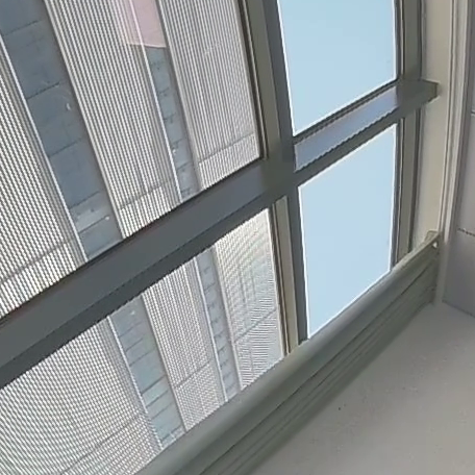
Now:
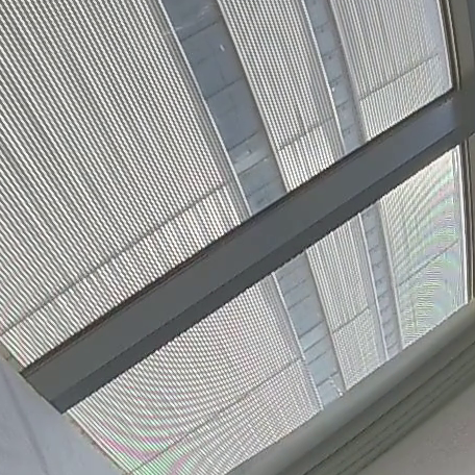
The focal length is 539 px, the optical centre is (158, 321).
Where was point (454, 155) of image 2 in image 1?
[265, 217]
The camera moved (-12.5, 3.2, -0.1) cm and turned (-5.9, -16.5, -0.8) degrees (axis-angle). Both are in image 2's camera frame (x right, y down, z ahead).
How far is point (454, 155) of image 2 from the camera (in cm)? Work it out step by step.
Same point in image 1: (265, 217)
Lens distortion: too large to triangulate
Depth ≈ 164.3 cm
